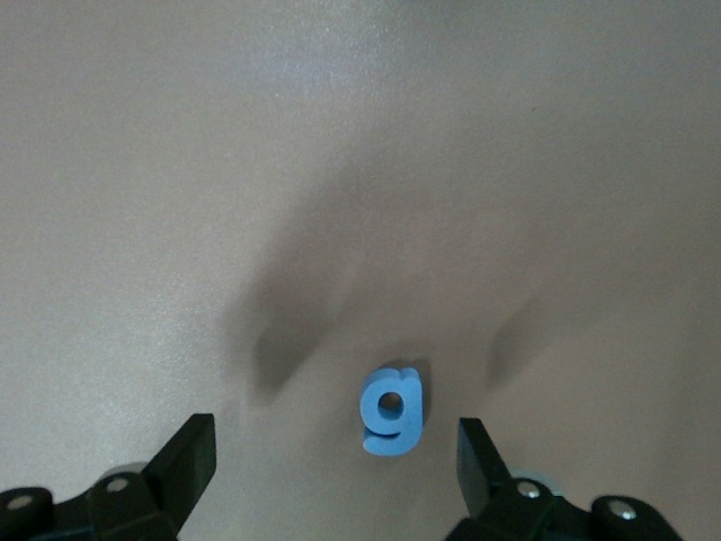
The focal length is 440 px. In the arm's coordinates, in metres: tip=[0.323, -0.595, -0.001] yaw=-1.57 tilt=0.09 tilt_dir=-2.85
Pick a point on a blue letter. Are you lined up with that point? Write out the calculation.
Blue letter: pixel (394, 428)
Where the gripper would land: (337, 427)
Offset right in the image ≈ 0.022 m
Offset up in the image ≈ 0.003 m
Image right, in the arm's axes = (cos(yaw), sin(yaw)) = (cos(-1.57), sin(-1.57)) = (0.001, -1.000)
Image up, in the arm's axes = (-sin(yaw), cos(yaw)) = (1.000, 0.001)
Move = offset right × image right + offset up × image up = 0.022 × (0.001, -1.000) + 0.003 × (1.000, 0.001) = (0.003, -0.022) m
Target = tip + move = (0.323, -0.595) + (0.003, -0.022) = (0.326, -0.617) m
Distance to move = √(0.003² + (-0.022)²) = 0.022 m
Lined up (within 0.02 m)? 0.022 ≥ 0.02, so no
